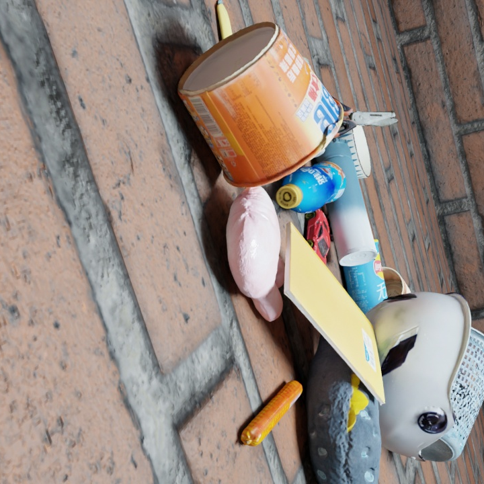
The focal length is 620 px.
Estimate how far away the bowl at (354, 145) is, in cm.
115.9
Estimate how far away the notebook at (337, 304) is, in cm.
75.3
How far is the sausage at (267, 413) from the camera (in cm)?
66.4
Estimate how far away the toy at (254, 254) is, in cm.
67.1
